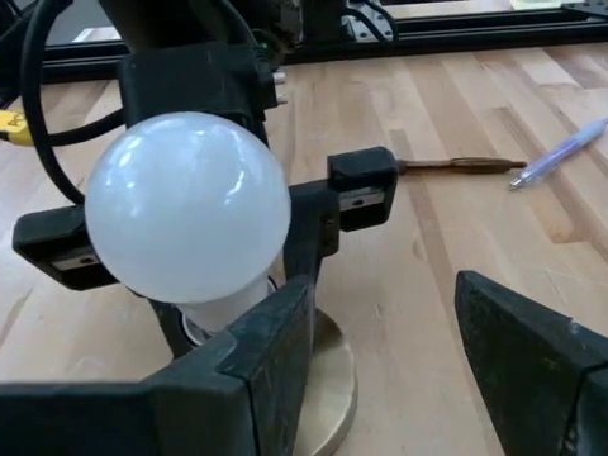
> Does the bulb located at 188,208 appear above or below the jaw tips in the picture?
above
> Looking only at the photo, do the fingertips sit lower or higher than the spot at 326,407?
higher
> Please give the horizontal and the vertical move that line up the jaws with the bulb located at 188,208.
left 2.1 inches, then up 0.8 inches
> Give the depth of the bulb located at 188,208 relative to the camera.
about 4.3 inches
